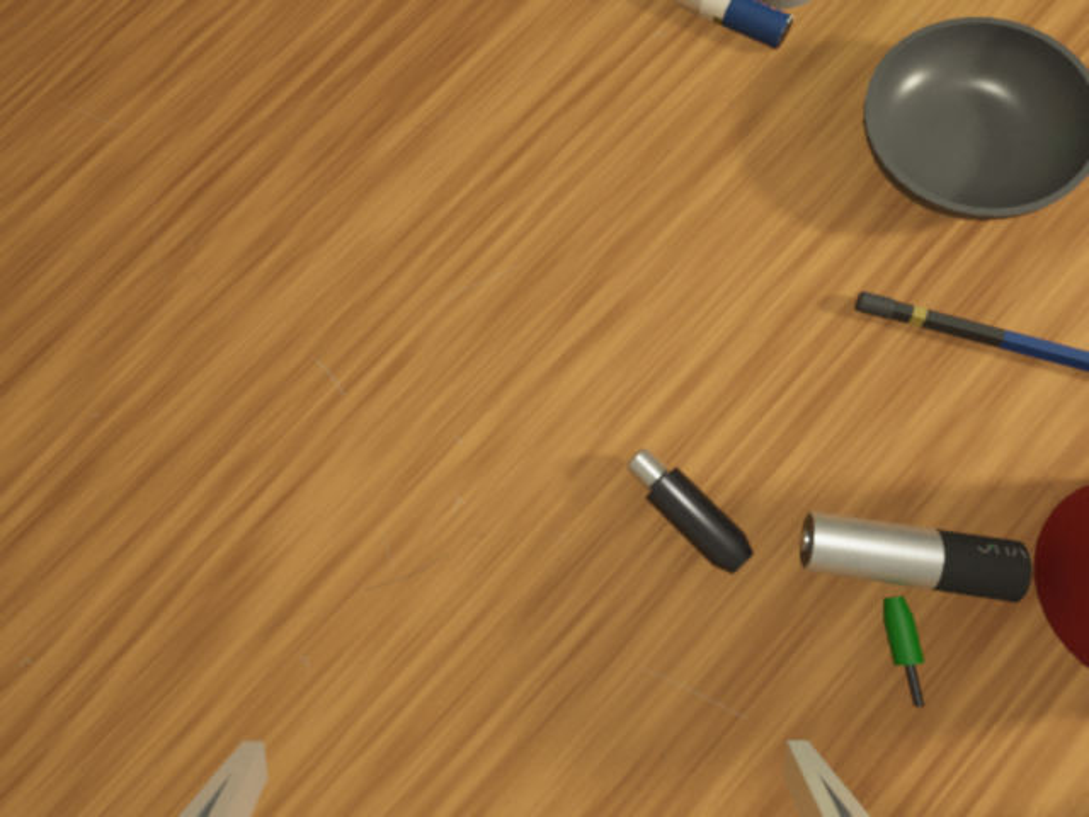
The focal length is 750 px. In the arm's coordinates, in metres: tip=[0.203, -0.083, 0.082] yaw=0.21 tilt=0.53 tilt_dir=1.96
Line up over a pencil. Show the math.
Pencil: pixel (972, 331)
Where the gripper would land: (565, 691)
Offset right in the image ~ 0.154 m
Offset up in the image ~ 0.130 m
Image right, in the arm's axes = (cos(yaw), sin(yaw)) = (cos(0.21), sin(0.21)) = (0.978, 0.208)
Image up, in the arm's axes = (-sin(yaw), cos(yaw)) = (-0.208, 0.978)
Move = offset right * image right + offset up * image up = 0.154 * (0.978, 0.208) + 0.130 * (-0.208, 0.978) = (0.124, 0.159) m
Goal = tip + move = (0.203, -0.083) + (0.124, 0.159) = (0.327, 0.076) m
Length of the move = sqrt(0.124**2 + 0.159**2) = 0.202 m
Already lined up (within 0.02 m)? 0.202 >= 0.02, so no
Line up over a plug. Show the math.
Plug: pixel (691, 513)
Where the gripper would land: (565, 691)
Offset right in the image ~ 0.046 m
Offset up in the image ~ 0.062 m
Image right, in the arm's axes = (cos(yaw), sin(yaw)) = (cos(0.21), sin(0.21)) = (0.978, 0.208)
Image up, in the arm's axes = (-sin(yaw), cos(yaw)) = (-0.208, 0.978)
Move = offset right * image right + offset up * image up = 0.046 * (0.978, 0.208) + 0.062 * (-0.208, 0.978) = (0.032, 0.070) m
Goal = tip + move = (0.203, -0.083) + (0.032, 0.070) = (0.235, -0.013) m
Length of the move = sqrt(0.032**2 + 0.070**2) = 0.077 m
Already lined up (within 0.02 m)? 0.077 >= 0.02, so no
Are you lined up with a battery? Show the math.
Battery: pixel (916, 557)
Where the gripper would land: (565, 691)
Offset right in the image ~ 0.119 m
Offset up in the image ~ 0.046 m
Image right, in the arm's axes = (cos(yaw), sin(yaw)) = (cos(0.21), sin(0.21)) = (0.978, 0.208)
Image up, in the arm's axes = (-sin(yaw), cos(yaw)) = (-0.208, 0.978)
Move = offset right * image right + offset up * image up = 0.119 * (0.978, 0.208) + 0.046 * (-0.208, 0.978) = (0.107, 0.070) m
Goal = tip + move = (0.203, -0.083) + (0.107, 0.070) = (0.310, -0.013) m
Length of the move = sqrt(0.107**2 + 0.070**2) = 0.128 m
Lined up (within 0.02 m)? 0.128 >= 0.02, so no
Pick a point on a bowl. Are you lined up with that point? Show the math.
Bowl: pixel (979, 118)
Where the gripper would land: (565, 691)
Offset right in the image ~ 0.171 m
Offset up in the image ~ 0.223 m
Image right, in the arm's axes = (cos(yaw), sin(yaw)) = (cos(0.21), sin(0.21)) = (0.978, 0.208)
Image up, in the arm's axes = (-sin(yaw), cos(yaw)) = (-0.208, 0.978)
Move = offset right * image right + offset up * image up = 0.171 * (0.978, 0.208) + 0.223 * (-0.208, 0.978) = (0.121, 0.254) m
Goal = tip + move = (0.203, -0.083) + (0.121, 0.254) = (0.324, 0.171) m
Length of the move = sqrt(0.121**2 + 0.254**2) = 0.281 m
Lined up (within 0.02 m)? 0.281 >= 0.02, so no
